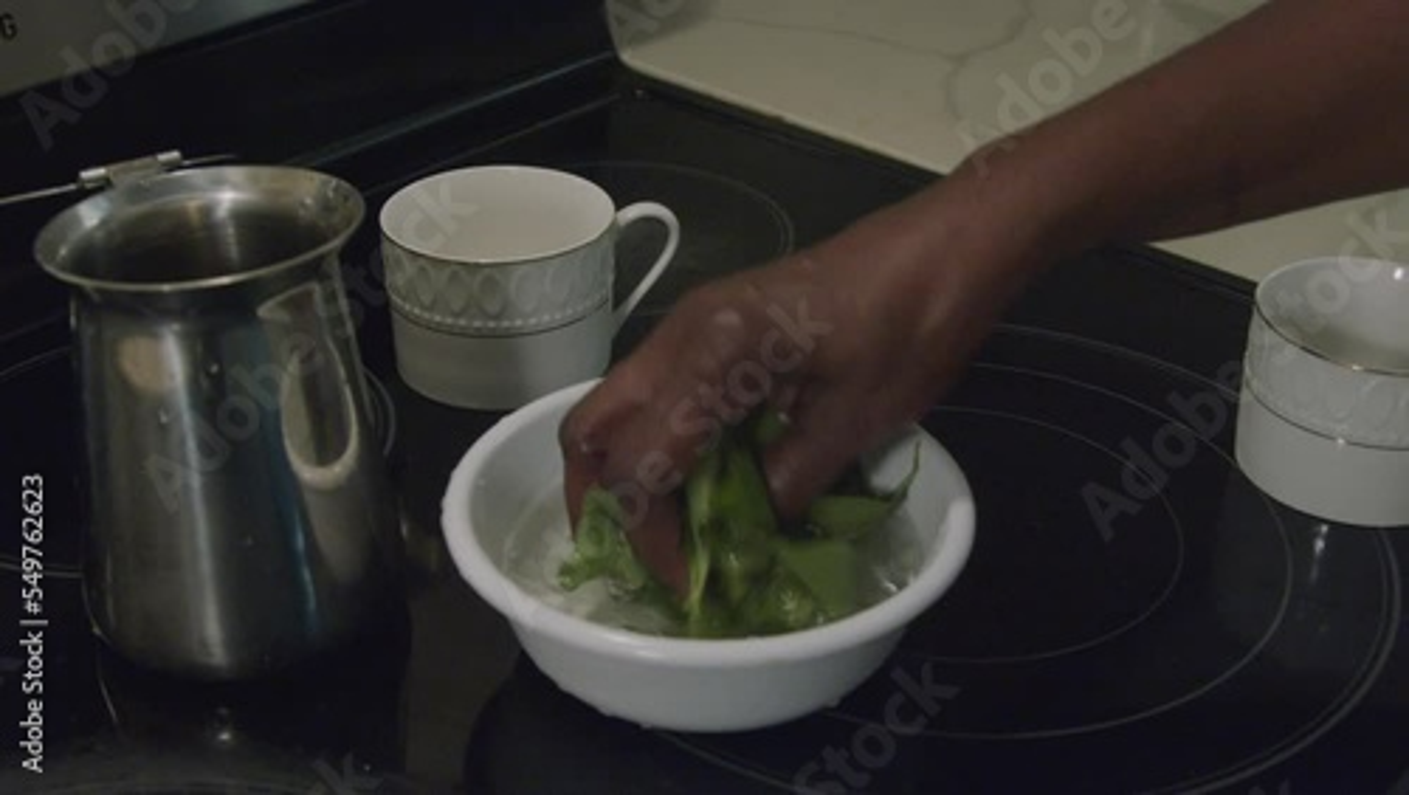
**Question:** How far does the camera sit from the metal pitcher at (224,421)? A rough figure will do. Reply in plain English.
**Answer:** By my estimate, the metal pitcher at (224,421) is 0.76 m from the camera.

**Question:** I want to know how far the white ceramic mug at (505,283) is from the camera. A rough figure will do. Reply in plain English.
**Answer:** The z-distance from the camera to the white ceramic mug at (505,283) is 0.92 m.

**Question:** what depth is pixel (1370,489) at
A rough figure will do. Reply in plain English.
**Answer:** From where the picture was taken, pixel (1370,489) is about 0.88 m away.

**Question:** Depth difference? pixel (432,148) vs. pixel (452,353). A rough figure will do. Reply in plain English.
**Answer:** The extra depth of pixel (432,148) over pixel (452,353) is 0.20 m.

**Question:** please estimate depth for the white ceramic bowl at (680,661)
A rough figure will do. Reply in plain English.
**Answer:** The distance from the camera to the white ceramic bowl at (680,661) is 0.74 m.

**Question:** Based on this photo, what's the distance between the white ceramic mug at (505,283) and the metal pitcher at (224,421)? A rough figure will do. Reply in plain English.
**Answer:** The distance from the white ceramic mug at (505,283) to the metal pitcher at (224,421) is 0.18 m.

